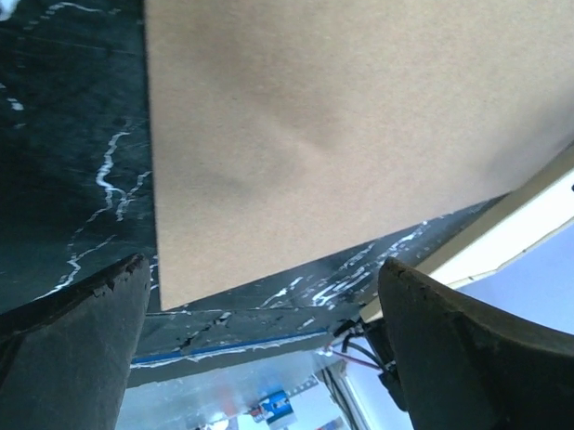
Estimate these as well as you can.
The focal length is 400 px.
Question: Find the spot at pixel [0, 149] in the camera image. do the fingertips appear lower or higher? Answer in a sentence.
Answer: The fingertips are lower in the camera image.

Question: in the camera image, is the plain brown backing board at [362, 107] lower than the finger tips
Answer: No.

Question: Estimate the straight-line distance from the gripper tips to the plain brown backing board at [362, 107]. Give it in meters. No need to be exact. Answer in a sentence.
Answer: The distance separating the plain brown backing board from the fingertips is 0.07 metres.

